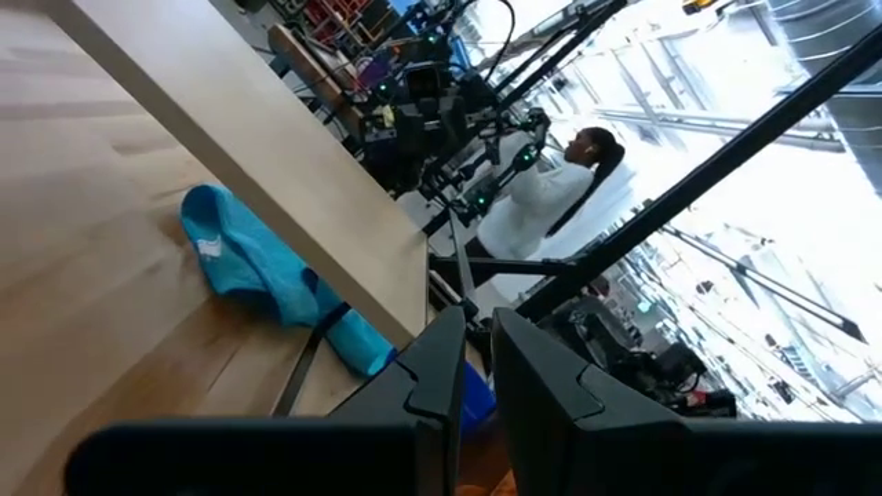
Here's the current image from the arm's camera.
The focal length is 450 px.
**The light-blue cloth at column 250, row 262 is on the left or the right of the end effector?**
left

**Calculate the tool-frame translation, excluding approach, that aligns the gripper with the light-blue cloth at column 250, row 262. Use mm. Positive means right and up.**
(-176, -82)

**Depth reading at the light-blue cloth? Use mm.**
378

